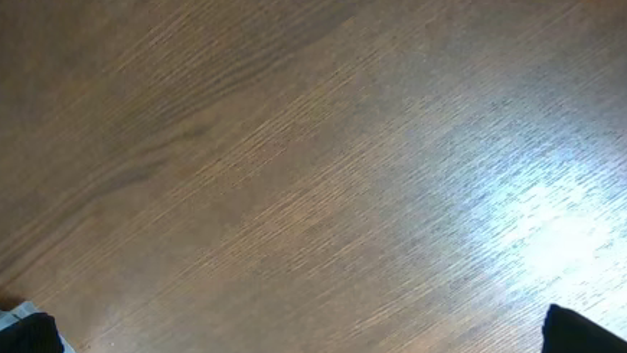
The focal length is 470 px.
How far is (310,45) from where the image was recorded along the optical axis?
306 millimetres

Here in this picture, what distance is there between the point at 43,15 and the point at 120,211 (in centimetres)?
14.0

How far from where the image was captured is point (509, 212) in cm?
34.1

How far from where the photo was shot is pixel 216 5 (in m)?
0.297

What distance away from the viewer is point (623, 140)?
33.3cm

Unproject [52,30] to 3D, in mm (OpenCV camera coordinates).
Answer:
(-172, -96, 294)

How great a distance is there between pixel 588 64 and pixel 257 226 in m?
0.249

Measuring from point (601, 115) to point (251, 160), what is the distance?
0.240 metres

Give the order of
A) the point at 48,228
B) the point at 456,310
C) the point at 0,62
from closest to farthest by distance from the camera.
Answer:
the point at 0,62 < the point at 48,228 < the point at 456,310

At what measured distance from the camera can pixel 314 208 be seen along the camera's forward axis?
33.2 cm

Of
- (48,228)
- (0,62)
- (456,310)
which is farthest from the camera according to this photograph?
(456,310)

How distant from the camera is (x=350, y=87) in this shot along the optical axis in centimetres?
31.4

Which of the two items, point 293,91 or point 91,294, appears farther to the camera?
point 91,294

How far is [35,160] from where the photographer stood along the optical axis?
1.029ft

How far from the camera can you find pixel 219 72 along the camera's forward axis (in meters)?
0.307

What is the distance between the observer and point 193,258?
1.105ft

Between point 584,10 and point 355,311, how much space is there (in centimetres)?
25.7

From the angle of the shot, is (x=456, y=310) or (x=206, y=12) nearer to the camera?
(x=206, y=12)

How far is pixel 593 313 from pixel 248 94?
0.301 metres

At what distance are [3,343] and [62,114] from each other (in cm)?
27.0

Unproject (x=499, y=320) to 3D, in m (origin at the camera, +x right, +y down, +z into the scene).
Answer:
(0.139, 0.108, 0.361)

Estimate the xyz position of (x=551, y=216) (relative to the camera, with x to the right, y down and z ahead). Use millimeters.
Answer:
(168, 29, 343)
